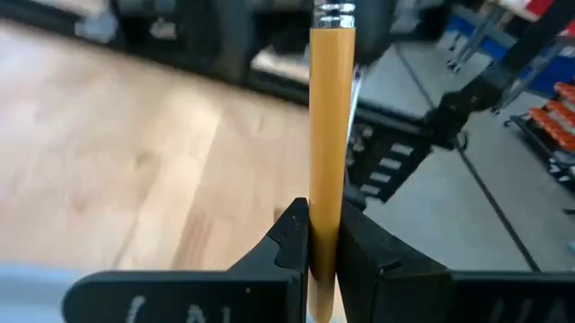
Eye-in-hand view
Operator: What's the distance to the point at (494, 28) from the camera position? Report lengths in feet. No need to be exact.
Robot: 11 ft.
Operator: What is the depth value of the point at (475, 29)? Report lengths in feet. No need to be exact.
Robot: 12 ft.
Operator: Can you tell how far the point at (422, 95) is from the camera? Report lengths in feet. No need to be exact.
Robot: 10 ft.
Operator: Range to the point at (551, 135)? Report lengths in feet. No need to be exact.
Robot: 9 ft.
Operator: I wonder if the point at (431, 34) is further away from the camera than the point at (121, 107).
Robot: Nope.
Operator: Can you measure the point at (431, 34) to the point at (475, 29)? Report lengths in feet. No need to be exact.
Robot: 14 ft.
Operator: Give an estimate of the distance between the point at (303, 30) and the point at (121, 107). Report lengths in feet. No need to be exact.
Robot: 1 ft.
